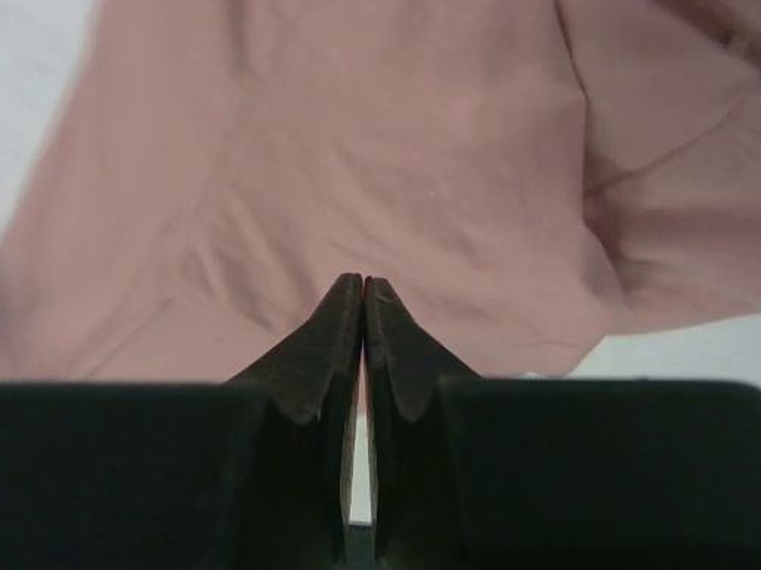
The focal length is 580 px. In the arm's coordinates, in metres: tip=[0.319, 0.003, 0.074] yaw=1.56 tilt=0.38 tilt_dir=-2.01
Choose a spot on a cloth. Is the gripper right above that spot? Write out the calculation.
Cloth: at (358, 68)
Spot straight below the gripper: (442, 125)
Gap right in the picture ≈ -0.032 m
Gap up in the picture ≈ 0.016 m
Picture right, in the arm's axes = (cos(yaw), sin(yaw)) = (cos(1.56), sin(1.56)) = (0.011, 1.000)
Picture up, in the arm's axes = (-sin(yaw), cos(yaw)) = (-1.000, 0.011)
Move = gap right × picture right + gap up × picture up = -0.032 × (0.011, 1.000) + 0.016 × (-1.000, 0.011) = (-0.016, -0.032) m
Target = tip + move = (0.319, 0.003) + (-0.016, -0.032) = (0.303, -0.029) m
Distance to move = √((-0.016)² + (-0.032)²) = 0.036 m
Lined up (within 0.02 m)? 0.036 ≥ 0.02, so no
